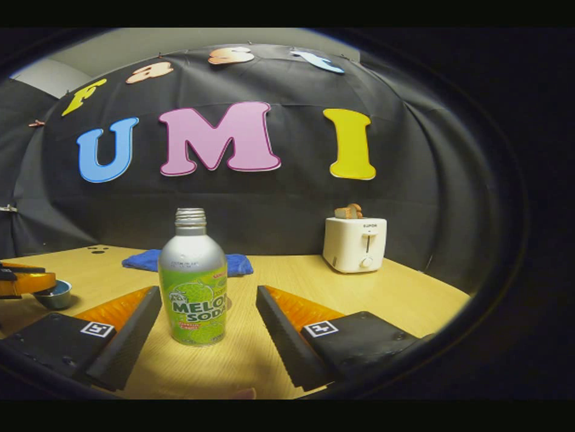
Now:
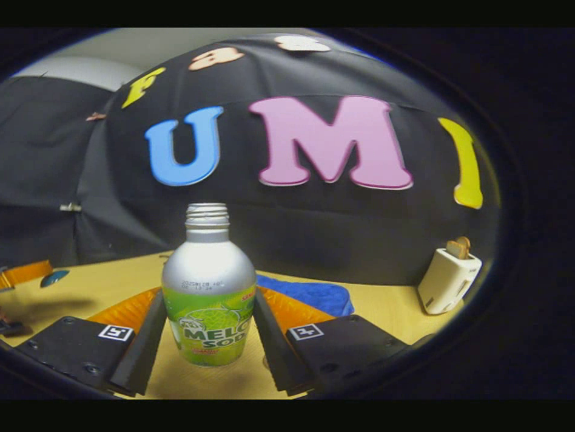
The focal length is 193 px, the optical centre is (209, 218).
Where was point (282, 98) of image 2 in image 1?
[184, 109]
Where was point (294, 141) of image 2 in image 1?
[186, 141]
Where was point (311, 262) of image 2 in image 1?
hidden
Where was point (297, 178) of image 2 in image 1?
[187, 169]
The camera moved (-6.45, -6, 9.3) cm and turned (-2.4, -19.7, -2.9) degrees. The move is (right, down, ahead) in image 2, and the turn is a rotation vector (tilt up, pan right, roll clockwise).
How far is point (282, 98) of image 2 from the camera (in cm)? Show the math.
Same point in image 1: (184, 109)
Lens distortion: too large to triangulate
Estimated depth ≈ 33.8 cm
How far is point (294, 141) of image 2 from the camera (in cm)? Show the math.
Same point in image 1: (186, 141)
Lens distortion: too large to triangulate
Estimated depth ≈ 35.9 cm
